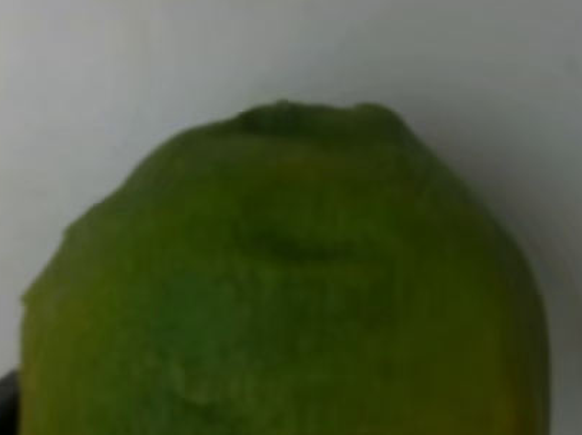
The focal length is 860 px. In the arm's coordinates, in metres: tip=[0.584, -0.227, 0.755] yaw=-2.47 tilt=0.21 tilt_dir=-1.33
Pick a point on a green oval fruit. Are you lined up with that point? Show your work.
Green oval fruit: at (288, 331)
Going straight down, the gripper lands at: (394, 345)
Gap right in the picture ≈ -0.016 m
Gap up in the picture ≈ 0.023 m
Picture right, in the arm's axes = (cos(yaw), sin(yaw)) = (cos(-2.47), sin(-2.47)) = (-0.783, -0.622)
Picture up, in the arm's axes = (-sin(yaw), cos(yaw)) = (0.622, -0.783)
Move = gap right × picture right + gap up × picture up = -0.016 × (-0.783, -0.622) + 0.023 × (0.622, -0.783) = (0.027, -0.008) m
New position = tip + move = (0.584, -0.227) + (0.027, -0.008) = (0.611, -0.235) m
Length of the move = √(0.027² + (-0.008)²) = 0.028 m
Lined up (within 0.02 m)? 0.028 ≥ 0.02, so no
